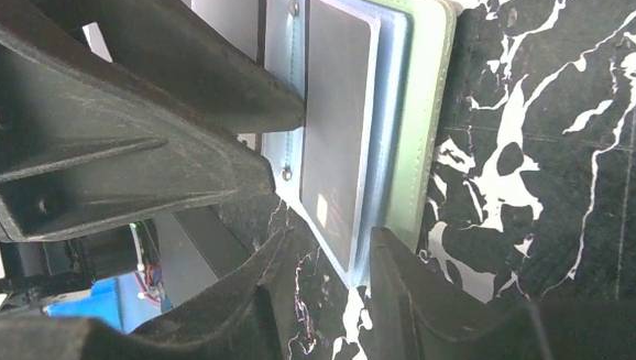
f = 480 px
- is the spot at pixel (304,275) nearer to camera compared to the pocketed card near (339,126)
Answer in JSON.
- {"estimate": false}
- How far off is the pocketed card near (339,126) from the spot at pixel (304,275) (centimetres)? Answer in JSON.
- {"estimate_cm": 9.7}
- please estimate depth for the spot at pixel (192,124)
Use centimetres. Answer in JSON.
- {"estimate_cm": 14.3}
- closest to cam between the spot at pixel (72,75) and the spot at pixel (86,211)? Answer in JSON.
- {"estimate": "spot at pixel (72,75)"}
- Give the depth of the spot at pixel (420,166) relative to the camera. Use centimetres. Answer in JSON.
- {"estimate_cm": 13.9}
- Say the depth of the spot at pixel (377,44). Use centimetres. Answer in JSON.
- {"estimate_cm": 13.4}
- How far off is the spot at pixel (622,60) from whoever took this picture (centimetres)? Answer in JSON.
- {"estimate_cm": 9.1}
